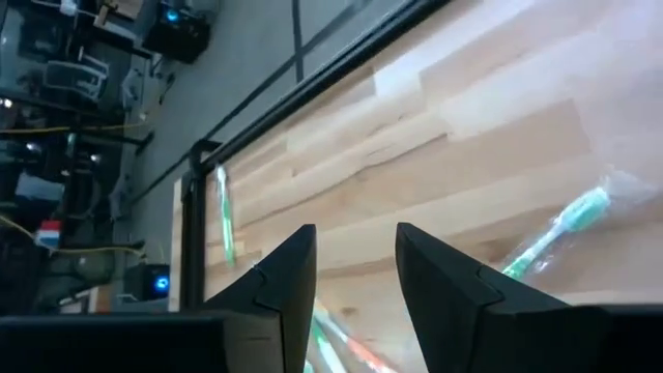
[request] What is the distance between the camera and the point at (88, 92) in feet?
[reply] 14 ft
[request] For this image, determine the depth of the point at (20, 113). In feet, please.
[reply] 12 ft
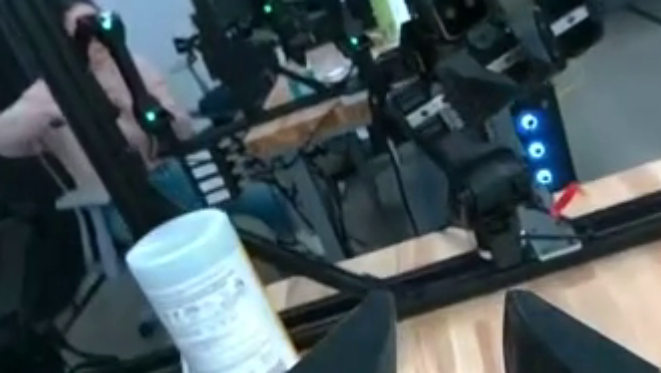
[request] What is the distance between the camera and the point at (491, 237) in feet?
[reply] 2 ft
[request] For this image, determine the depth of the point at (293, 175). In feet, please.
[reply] 6 ft
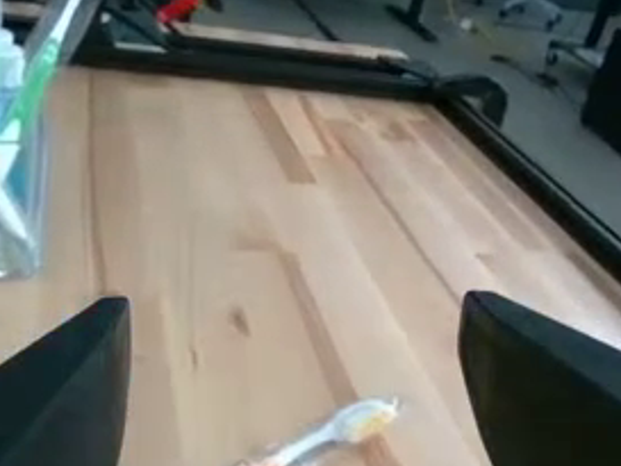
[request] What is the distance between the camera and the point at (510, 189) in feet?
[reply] 2 ft
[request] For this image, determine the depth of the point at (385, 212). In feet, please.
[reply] 2 ft
